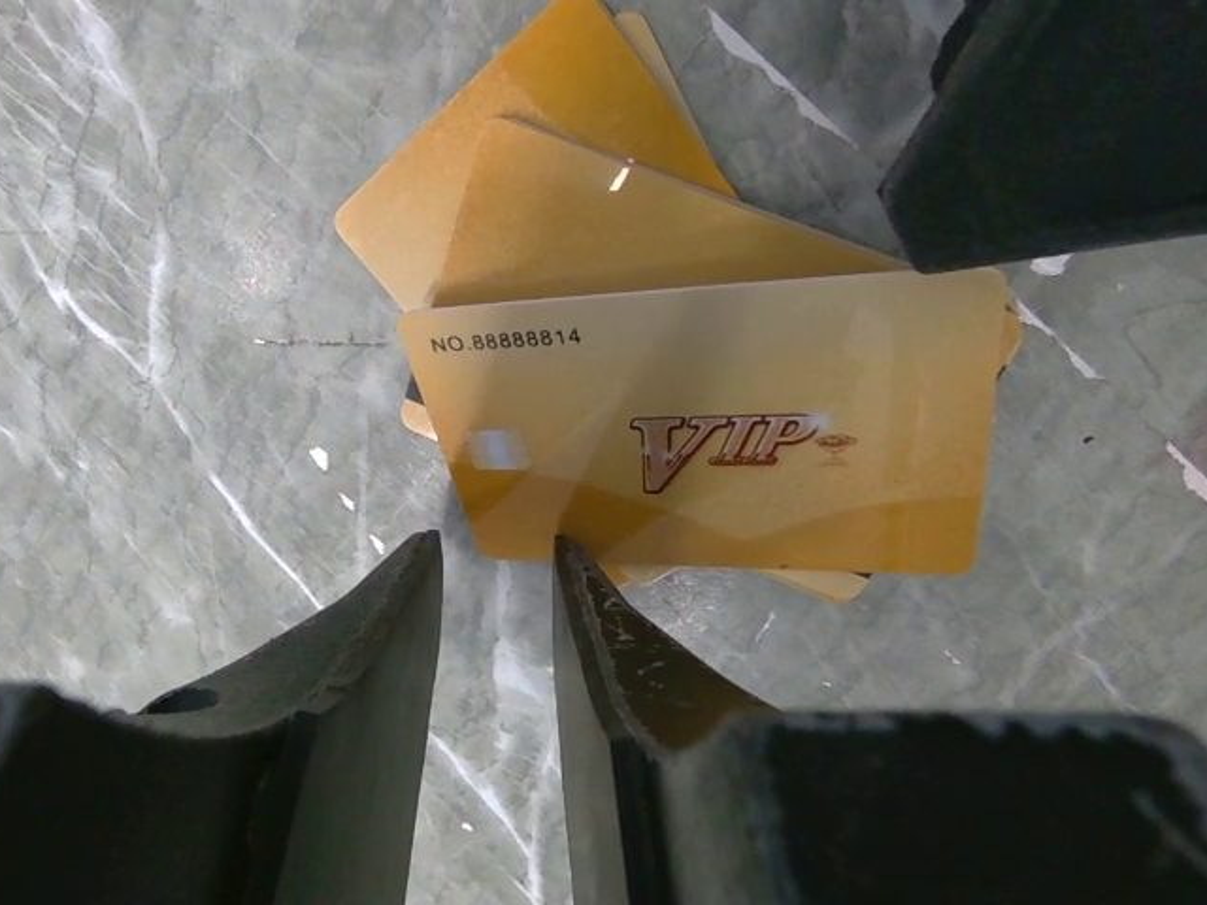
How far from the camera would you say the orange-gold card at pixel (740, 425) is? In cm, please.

13.1 cm

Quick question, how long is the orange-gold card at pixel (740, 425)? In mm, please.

89 mm

